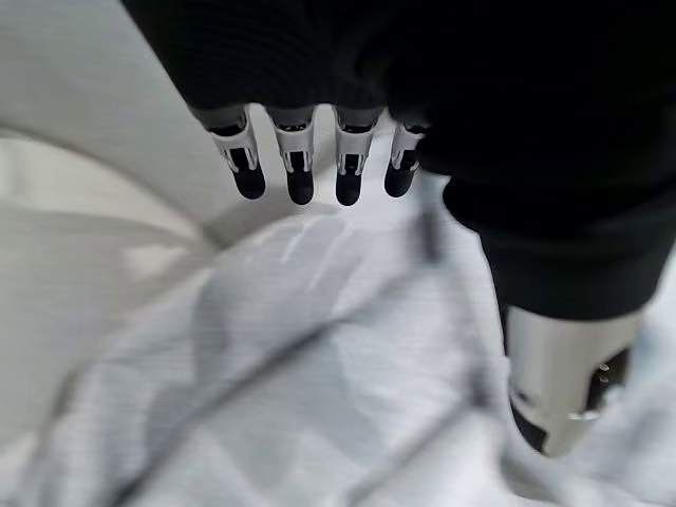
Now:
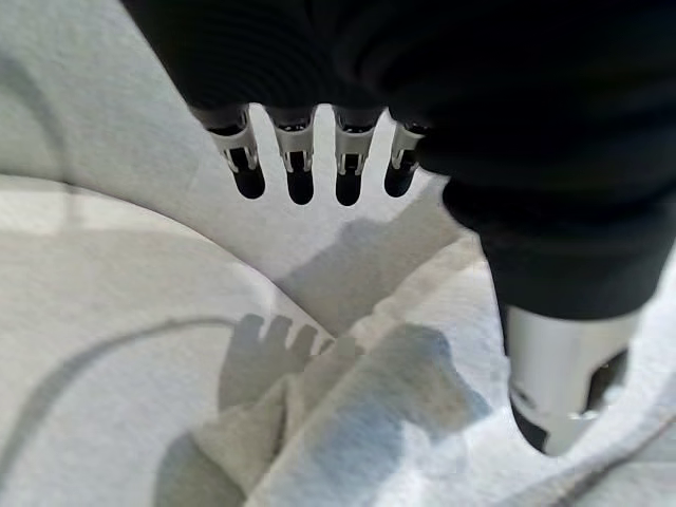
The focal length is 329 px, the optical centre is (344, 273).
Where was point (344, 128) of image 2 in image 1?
on the gripper
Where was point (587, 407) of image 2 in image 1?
on the gripper
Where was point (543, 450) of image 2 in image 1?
on the gripper
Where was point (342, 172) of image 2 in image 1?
on the gripper
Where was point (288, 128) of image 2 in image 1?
on the gripper
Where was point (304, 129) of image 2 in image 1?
on the gripper
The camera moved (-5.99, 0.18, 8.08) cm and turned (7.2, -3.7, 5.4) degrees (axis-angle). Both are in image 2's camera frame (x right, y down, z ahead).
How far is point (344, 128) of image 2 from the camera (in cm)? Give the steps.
Match in image 1: it moves with the camera, so can't triangulate
Depth by eye: about 13.8 cm
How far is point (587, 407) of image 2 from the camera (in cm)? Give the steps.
Match in image 1: it moves with the camera, so can't triangulate
Depth by eye: about 7.2 cm
